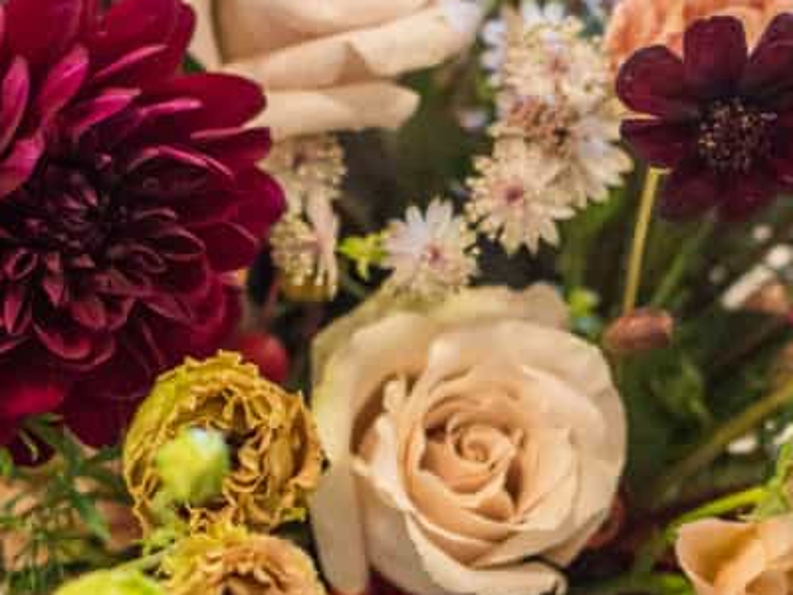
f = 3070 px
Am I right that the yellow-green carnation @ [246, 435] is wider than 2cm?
Yep.
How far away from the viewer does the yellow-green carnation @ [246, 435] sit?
The camera is separated from the yellow-green carnation @ [246, 435] by 62.6cm.
